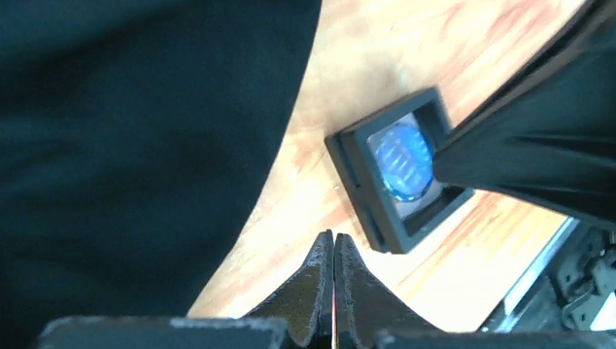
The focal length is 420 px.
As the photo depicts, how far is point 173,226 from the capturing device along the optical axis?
0.163 meters

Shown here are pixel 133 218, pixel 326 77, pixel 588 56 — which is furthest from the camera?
pixel 326 77

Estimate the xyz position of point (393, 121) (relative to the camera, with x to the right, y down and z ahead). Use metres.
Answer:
(0.045, -0.027, 0.215)

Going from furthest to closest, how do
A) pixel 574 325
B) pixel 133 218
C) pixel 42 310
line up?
pixel 574 325 → pixel 133 218 → pixel 42 310

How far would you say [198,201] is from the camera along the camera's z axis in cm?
16.9

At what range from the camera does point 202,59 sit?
15.8 cm

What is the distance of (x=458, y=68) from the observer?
0.879ft

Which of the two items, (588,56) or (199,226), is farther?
(199,226)

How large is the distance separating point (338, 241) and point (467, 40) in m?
0.203

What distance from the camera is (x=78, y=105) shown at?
13.4 centimetres

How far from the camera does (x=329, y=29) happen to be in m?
0.223

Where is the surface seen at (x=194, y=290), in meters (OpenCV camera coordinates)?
(-0.044, 0.045, 0.165)

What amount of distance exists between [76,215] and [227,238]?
0.194ft

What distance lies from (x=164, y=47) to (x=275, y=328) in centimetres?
13.8

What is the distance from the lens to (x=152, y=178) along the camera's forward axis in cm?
15.1

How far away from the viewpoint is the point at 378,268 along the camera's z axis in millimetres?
230

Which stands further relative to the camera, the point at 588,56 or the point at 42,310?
the point at 42,310

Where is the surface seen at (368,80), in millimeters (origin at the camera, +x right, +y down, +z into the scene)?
(34, -52, 233)

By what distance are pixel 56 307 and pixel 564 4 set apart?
392 mm

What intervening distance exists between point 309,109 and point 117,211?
10.5cm

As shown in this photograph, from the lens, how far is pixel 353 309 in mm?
80

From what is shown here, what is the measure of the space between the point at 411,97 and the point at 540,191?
0.315 ft

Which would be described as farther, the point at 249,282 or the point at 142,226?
the point at 249,282
